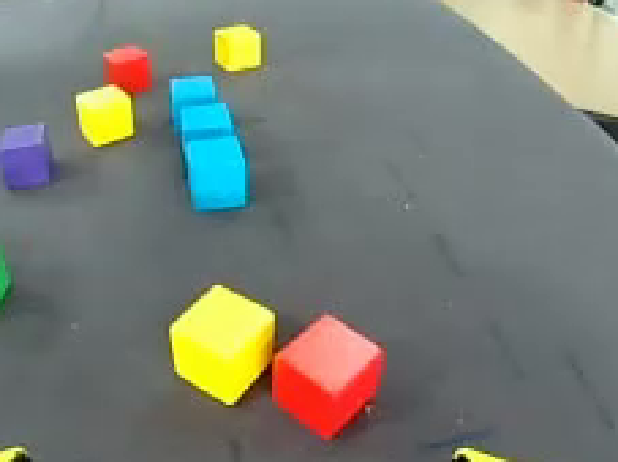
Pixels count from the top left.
The width of the yellow cube located at (224, 338) is 4 cm.
The estimated depth of the yellow cube located at (224, 338) from the camera is 22 cm.
The red cube located at (328, 370) and the yellow cube located at (224, 338) sit about 4 cm from each other.
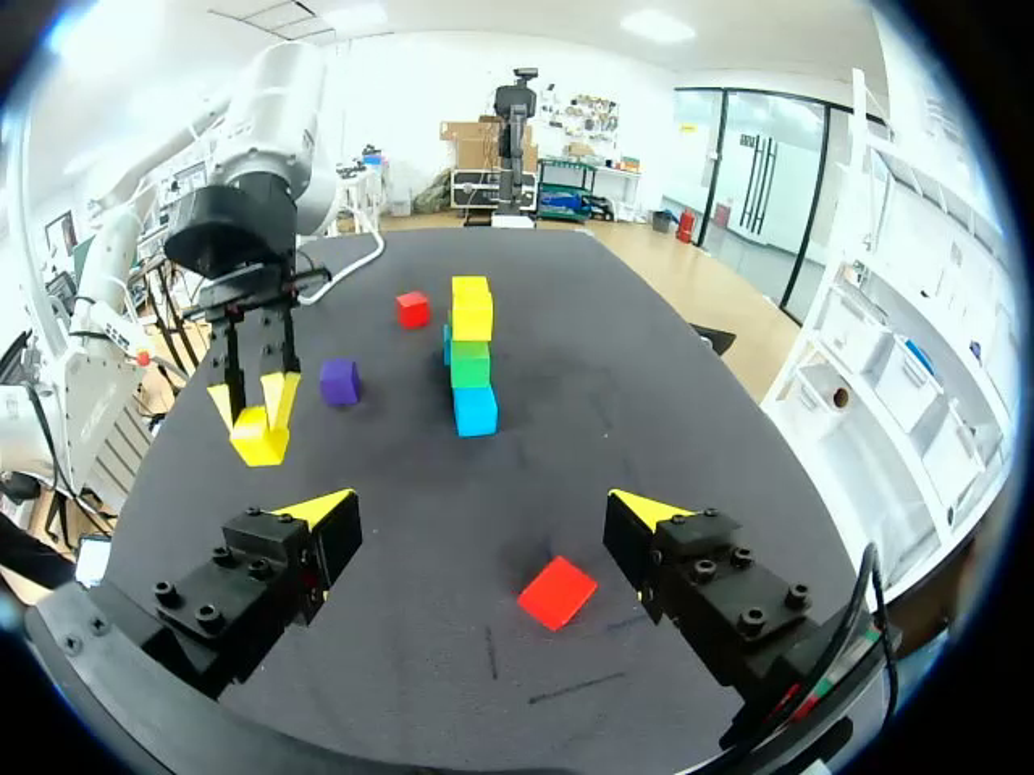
The width of the blue cube located at (475, 404) is 3 cm.
The estimated depth of the green cube located at (469, 359) from the camera is 26 cm.
The purple cube located at (340, 375) and the red cube located at (561, 588) sit about 24 cm from each other.
